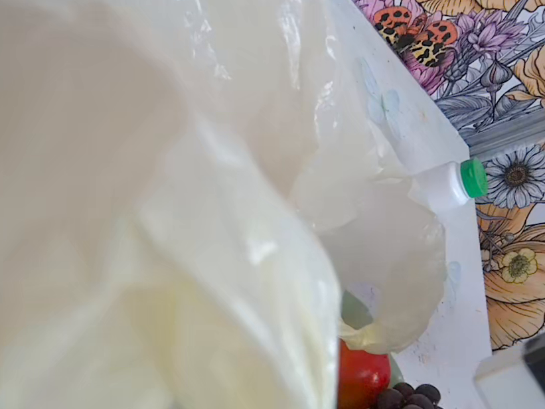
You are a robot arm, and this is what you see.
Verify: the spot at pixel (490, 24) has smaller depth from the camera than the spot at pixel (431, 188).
no
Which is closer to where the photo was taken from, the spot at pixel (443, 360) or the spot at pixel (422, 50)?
the spot at pixel (443, 360)
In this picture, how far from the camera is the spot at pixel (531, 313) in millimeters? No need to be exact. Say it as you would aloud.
seven hundred ninety-four millimetres
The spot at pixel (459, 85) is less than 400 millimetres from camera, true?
no
